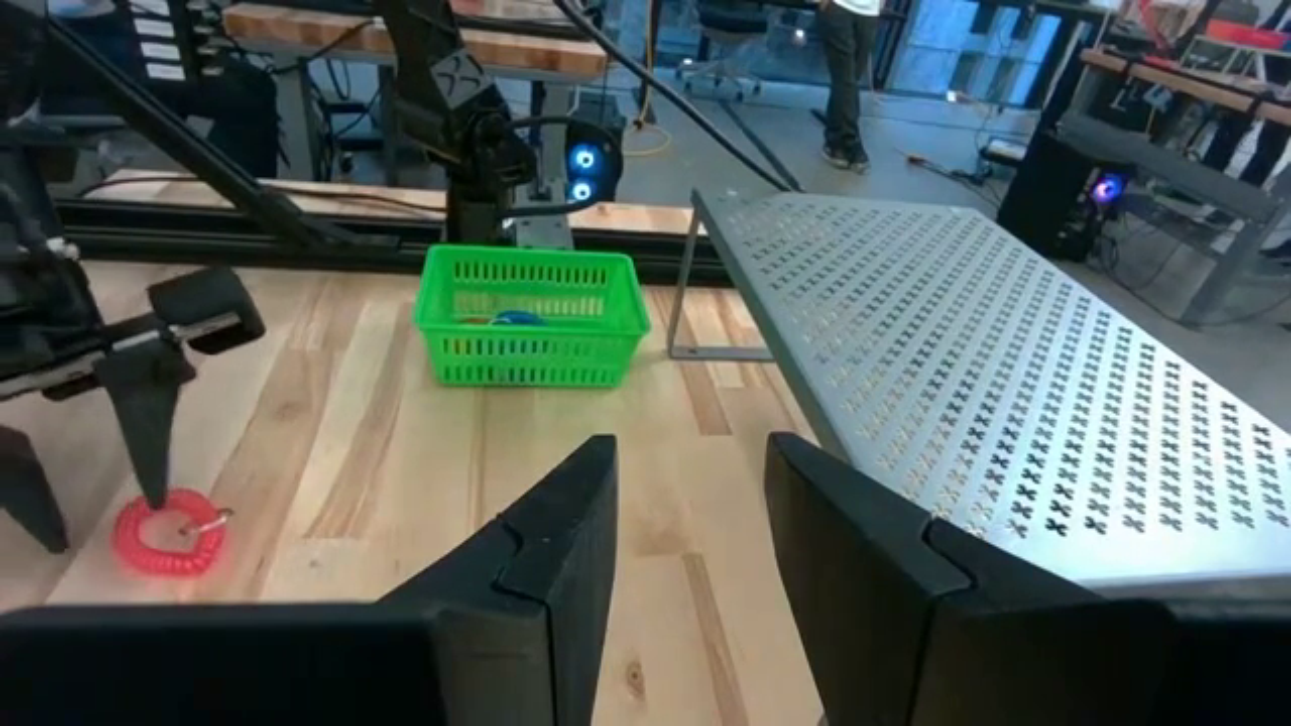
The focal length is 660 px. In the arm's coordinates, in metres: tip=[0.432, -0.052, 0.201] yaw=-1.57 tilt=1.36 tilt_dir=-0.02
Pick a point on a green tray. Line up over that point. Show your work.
Green tray: pixel (575, 289)
Going straight down, the gripper lands at: (660, 709)
Error right in the picture ≈ -0.050 m
Error up in the picture ≈ 0.389 m
Picture right, in the arm's axes = (cos(yaw), sin(yaw)) = (cos(-1.57), sin(-1.57)) = (0.001, -1.000)
Picture up, in the arm's axes = (-sin(yaw), cos(yaw)) = (1.000, 0.001)
Move = error right × picture right + error up × picture up = -0.050 × (0.001, -1.000) + 0.389 × (1.000, 0.001) = (0.389, 0.050) m
Target = tip + move = (0.432, -0.052) + (0.389, 0.050) = (0.821, -0.002) m
Distance to move = √(0.389² + 0.050²) = 0.392 m
Lined up already (within 0.02 m)? 0.392 ≥ 0.02, so no
